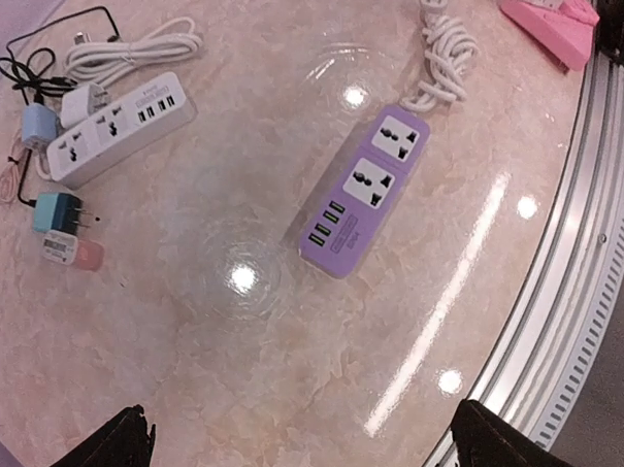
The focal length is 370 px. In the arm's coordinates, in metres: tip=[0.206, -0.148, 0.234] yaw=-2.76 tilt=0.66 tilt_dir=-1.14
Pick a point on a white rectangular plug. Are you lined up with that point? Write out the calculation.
White rectangular plug: at (157, 107)
Going straight down, the gripper lands at: (309, 357)
Error right in the picture ≈ -0.135 m
Error up in the picture ≈ 0.227 m
Picture right, in the arm's axes = (cos(yaw), sin(yaw)) = (cos(-2.76), sin(-2.76)) = (-0.928, -0.372)
Picture up, in the arm's axes = (-sin(yaw), cos(yaw)) = (0.372, -0.928)
Move = error right × picture right + error up × picture up = -0.135 × (-0.928, -0.372) + 0.227 × (0.372, -0.928) = (0.210, -0.160) m
New position = tip + move = (0.206, -0.148) + (0.210, -0.160) = (0.416, -0.308) m
Distance to move = √(0.210² + (-0.160)²) = 0.264 m
Lined up (within 0.02 m)? 0.264 ≥ 0.02, so no
